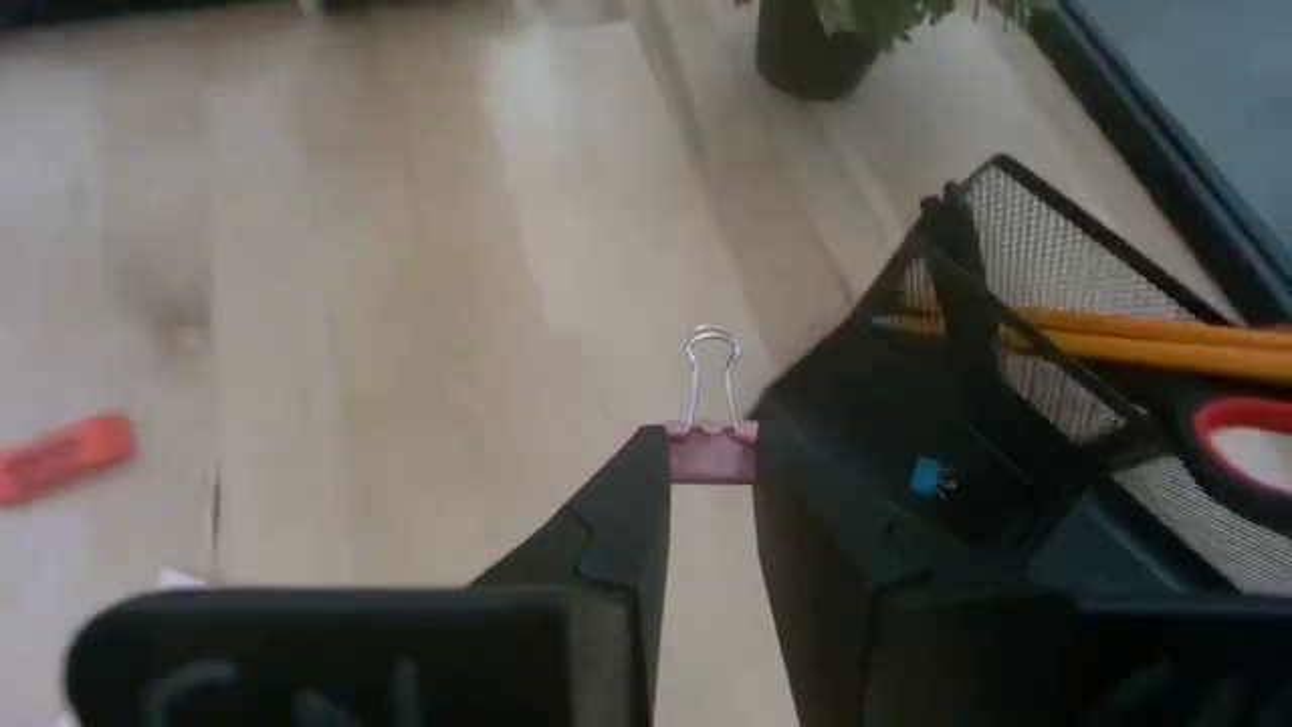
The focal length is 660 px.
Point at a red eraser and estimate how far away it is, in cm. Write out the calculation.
Location: (77, 451)
Endpoints: (54, 433), (72, 480)
Apparent size = sqrt((72 - 54)^2 + (480 - 433)^2) = 50 px
Actual size ≈ 2.0 cm
Distance = focal length * actual size / apparent size = 660 * 2.0 / 50 = 26.4 cm
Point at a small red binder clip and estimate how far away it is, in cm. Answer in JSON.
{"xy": [711, 445], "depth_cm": 10.6}
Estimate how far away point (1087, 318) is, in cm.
21.7
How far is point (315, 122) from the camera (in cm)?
33.4
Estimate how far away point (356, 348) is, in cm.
28.7
